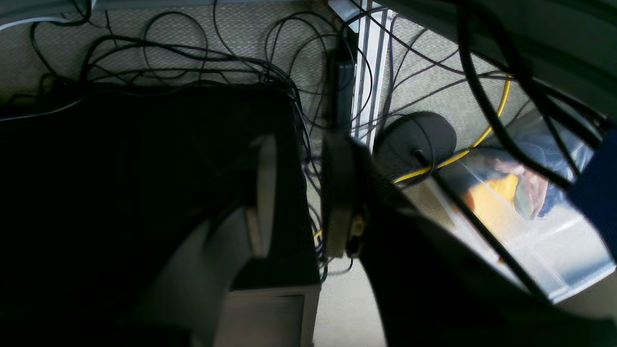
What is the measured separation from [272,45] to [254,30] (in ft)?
0.143

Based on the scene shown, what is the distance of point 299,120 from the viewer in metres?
0.656

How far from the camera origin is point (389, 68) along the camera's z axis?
63.3 cm

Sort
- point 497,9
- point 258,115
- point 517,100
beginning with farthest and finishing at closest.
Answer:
point 517,100, point 258,115, point 497,9

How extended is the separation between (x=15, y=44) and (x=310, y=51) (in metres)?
0.573

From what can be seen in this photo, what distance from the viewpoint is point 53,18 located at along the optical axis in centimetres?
48.8

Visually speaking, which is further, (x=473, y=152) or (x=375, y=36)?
(x=473, y=152)

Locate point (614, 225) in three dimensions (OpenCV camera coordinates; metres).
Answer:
(0.139, 0.024, 0.128)

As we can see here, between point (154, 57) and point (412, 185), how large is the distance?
706 mm

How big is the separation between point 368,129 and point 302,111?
164mm

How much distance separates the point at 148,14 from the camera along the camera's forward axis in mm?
520

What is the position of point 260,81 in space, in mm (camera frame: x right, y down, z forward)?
(-103, -198, 609)

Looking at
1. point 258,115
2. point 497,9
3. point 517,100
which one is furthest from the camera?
point 517,100

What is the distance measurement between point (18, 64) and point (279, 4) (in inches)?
21.15

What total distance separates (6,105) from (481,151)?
3.834ft

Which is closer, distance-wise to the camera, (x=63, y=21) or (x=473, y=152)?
(x=63, y=21)

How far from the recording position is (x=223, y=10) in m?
0.527

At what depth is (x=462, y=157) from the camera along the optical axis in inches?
32.21

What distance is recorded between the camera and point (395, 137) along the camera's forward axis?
721mm

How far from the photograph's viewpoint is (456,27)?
9.34 inches

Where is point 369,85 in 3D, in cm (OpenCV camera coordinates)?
(13.1, -18.8, 61.1)

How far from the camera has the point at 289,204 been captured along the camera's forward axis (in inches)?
11.87
